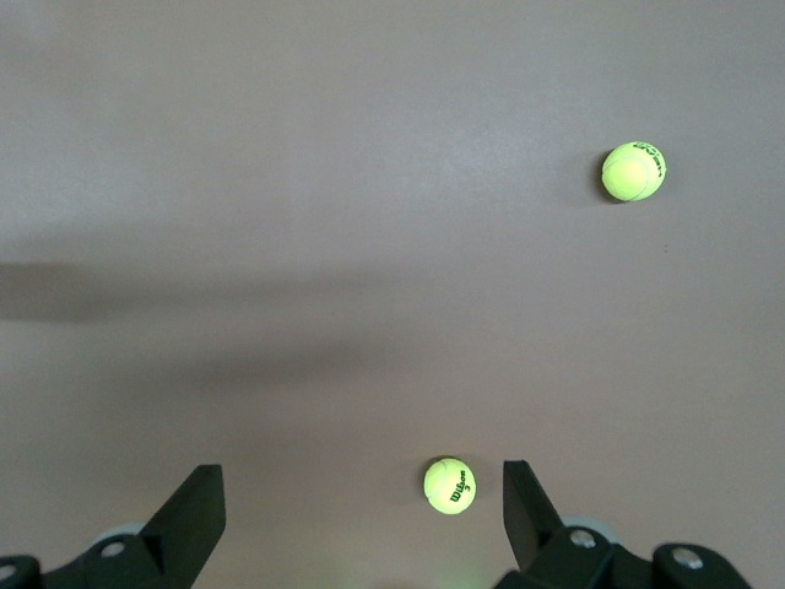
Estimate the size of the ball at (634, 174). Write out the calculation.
Actual size ≈ 6.4 cm
Edges: (634, 142), (634, 200)
Apparent size = 200 − 142 = 58 px
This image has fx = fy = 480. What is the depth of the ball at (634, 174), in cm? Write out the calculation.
Depth = focal length × actual size / apparent size = 480 × 6.4 / 58 = 53.0 cm
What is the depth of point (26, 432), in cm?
66.6
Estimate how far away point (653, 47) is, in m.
0.55
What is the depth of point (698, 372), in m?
0.63
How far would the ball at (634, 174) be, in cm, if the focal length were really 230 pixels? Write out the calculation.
Depth = focal length × actual size / apparent size = 230 × 6.4 / 58 = 25.4 cm
